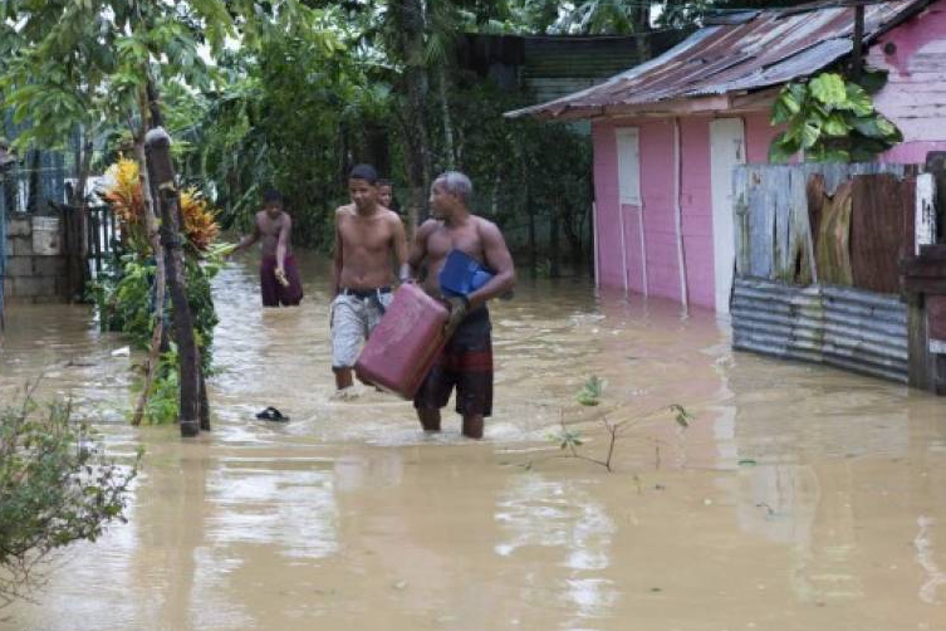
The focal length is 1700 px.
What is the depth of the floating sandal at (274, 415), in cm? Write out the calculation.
Opposite edges: (255, 414), (289, 417)
Real span ≈ 21.7 cm
Apparent span = √((289 − 255)² + (417 − 414)²) = 34 px
Depth = focal length × real span ÷ apparent span = 1700 × 21.7 ÷ 34 = 1085.0 cm
